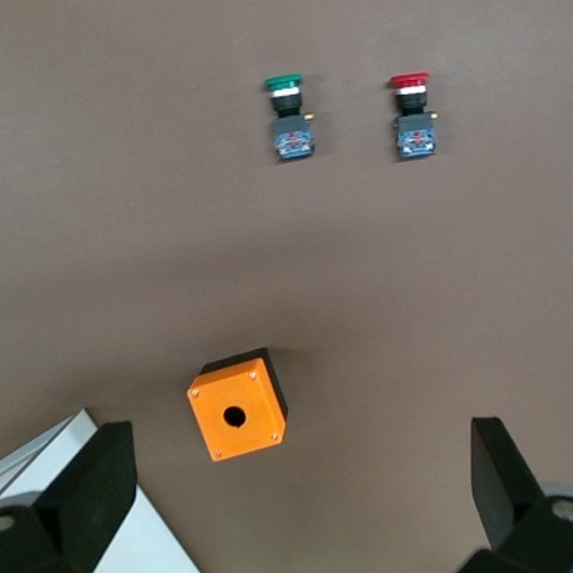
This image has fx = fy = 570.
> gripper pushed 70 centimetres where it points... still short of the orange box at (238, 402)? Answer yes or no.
no
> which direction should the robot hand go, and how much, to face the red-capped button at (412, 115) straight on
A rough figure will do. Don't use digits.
eight centimetres right; eleven centimetres up
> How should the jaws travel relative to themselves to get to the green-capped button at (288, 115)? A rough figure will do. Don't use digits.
four centimetres left; eleven centimetres up; forty centimetres forward
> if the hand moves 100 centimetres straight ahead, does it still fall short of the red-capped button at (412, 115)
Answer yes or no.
no
